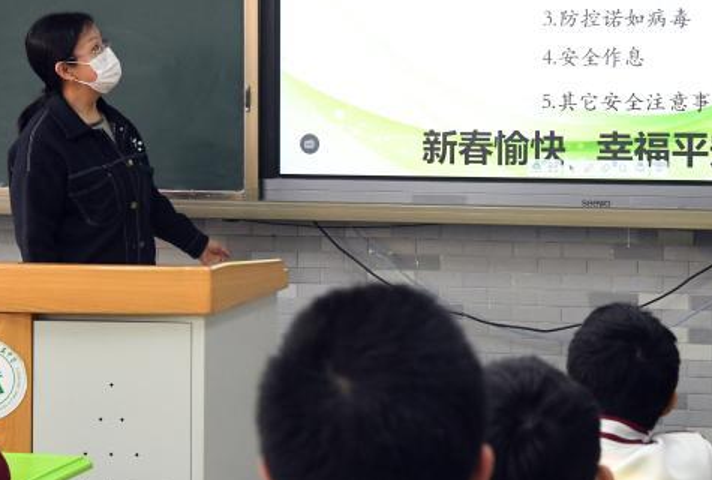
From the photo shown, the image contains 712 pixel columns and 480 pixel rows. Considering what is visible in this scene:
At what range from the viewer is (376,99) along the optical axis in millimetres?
4364

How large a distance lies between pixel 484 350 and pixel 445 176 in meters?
0.59

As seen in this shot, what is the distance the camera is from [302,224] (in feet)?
14.9

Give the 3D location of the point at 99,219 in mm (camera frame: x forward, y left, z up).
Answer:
(3578, 673, 53)

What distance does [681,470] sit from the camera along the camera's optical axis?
205 centimetres

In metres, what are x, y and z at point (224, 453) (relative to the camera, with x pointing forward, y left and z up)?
(3.14, 0.30, -0.49)

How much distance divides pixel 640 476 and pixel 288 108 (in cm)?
258

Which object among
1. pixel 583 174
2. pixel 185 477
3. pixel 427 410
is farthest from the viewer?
pixel 583 174

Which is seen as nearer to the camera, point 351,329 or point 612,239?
point 351,329

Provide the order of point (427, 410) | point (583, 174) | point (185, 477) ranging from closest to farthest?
point (427, 410) < point (185, 477) < point (583, 174)

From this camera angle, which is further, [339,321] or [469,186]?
[469,186]

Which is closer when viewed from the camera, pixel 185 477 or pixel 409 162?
pixel 185 477

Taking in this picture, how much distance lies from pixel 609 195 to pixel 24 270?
1.95 meters

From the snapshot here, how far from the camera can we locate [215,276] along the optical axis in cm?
299

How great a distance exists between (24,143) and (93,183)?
21 centimetres

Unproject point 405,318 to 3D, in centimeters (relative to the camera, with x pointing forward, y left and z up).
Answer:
(100, -4, -6)

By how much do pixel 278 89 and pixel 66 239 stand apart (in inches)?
43.6

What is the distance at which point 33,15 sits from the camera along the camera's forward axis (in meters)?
4.54

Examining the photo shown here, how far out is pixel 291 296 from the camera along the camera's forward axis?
4.56 meters

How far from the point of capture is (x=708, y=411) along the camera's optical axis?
4325 mm

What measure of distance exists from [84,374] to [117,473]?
0.23m

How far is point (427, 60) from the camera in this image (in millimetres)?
4327

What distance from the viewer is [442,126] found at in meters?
4.33
